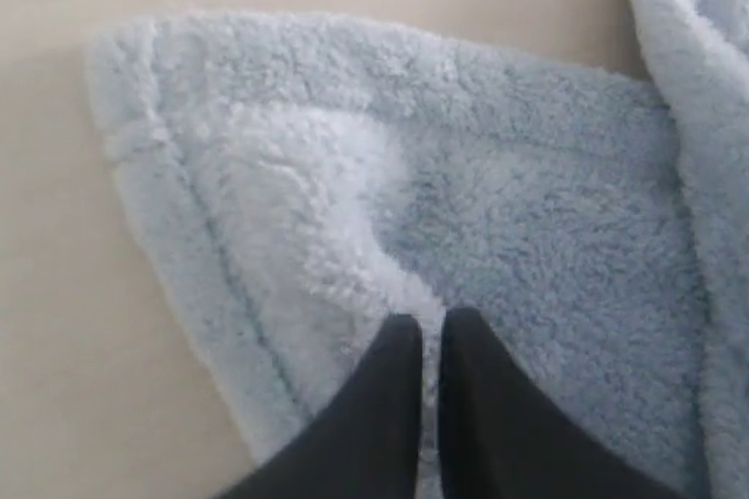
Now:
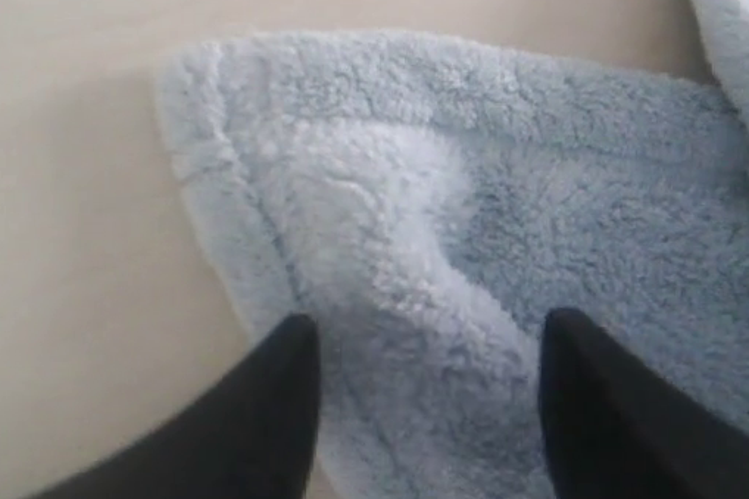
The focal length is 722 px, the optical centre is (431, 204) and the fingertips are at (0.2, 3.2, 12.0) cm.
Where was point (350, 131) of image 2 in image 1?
[287, 115]
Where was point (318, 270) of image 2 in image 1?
[250, 253]
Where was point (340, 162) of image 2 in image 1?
[275, 146]
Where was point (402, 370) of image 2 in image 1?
[330, 353]
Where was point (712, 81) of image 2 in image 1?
[646, 77]
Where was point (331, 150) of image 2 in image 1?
[267, 134]
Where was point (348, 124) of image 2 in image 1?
[284, 107]
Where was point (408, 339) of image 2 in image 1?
[337, 323]
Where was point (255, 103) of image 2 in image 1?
[189, 83]
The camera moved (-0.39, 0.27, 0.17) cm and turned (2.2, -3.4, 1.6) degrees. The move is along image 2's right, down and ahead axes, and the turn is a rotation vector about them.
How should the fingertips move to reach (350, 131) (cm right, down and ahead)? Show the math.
In image 1: (287, 115)
Lens distortion: small
Corrected for the turn = (287, 115) rotated by (-2.2, 3.4, -1.6) degrees = (330, 147)
Shift in x = 330 - 350 = -20 px
Pixels from centre = 330 - 431 = -101 px
Depth = (focal length × move right - pixels from centre × move ahead) / shift = (722 × (-0.39) - (-101) × 0.17) / (-20) = (-281.58 - (-17.17)) / (-20) = -264.41 / (-20) = 13.2 cm
Right of the camera = (x - centre x) × depth / focal length = (350 - 431) × 13.2 / 722 = -1.5 cm
Down from the camera = (y - centre y) × depth / focal length = (131 - 204) × 13.2 / 722 = -1.3 cm
From the fingertips = (right, down, depth) - fingertips = (-1.5, -1.3, 13.2) - (0.2, 3.2, 12.0) = (-1.7, -4.5, 1.2) cm
Would the fingertips close on that exact spot? no
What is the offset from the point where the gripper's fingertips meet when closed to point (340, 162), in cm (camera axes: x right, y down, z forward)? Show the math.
In image 1: (275, 146)
Lens distortion: small
Corrected for the turn = (275, 146) rotated by (-2.2, 3.4, -1.6) degrees = (318, 178)
Shift in x = 318 - 340 = -22 px
Pixels from centre = 318 - 431 = -113 px
Depth = (focal length × move right - pixels from centre × move ahead) / shift = (722 × (-0.39) - (-113) × 0.17) / (-22) = (-281.58 - (-19.21)) / (-22) = -262.37 / (-22) = 11.9 cm
Right of the camera = (x - centre x) × depth / focal length = (340 - 431) × 11.9 / 722 = -1.5 cm
Down from the camera = (y - centre y) × depth / focal length = (162 - 204) × 11.9 / 722 = -0.7 cm
From the fingertips = (right, down, depth) - fingertips = (-1.5, -0.7, 11.9) - (0.2, 3.2, 12.0) = (-1.7, -3.9, -0.1) cm
Would the fingertips close on that exact spot? no
